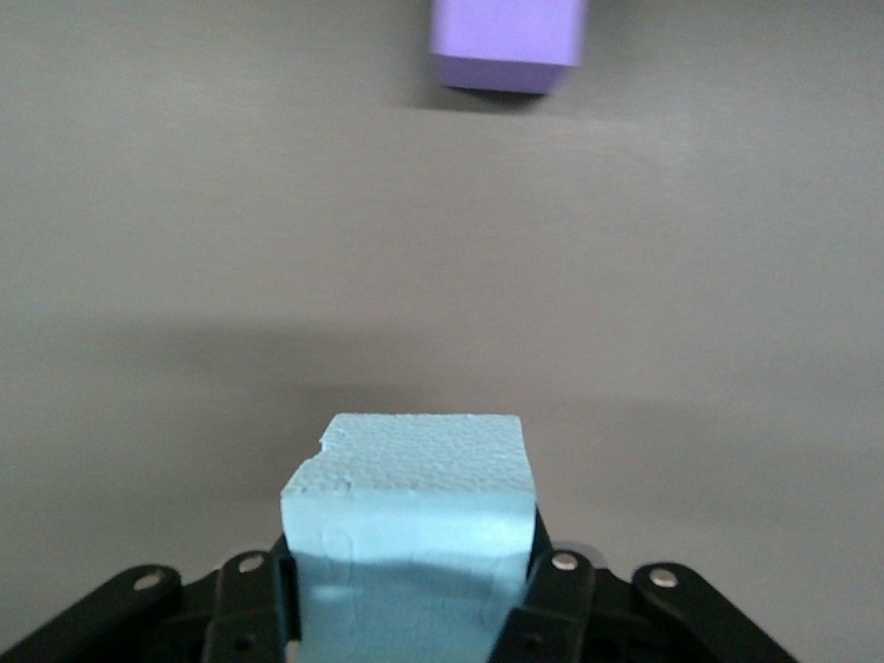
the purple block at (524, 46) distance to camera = 24.1 cm
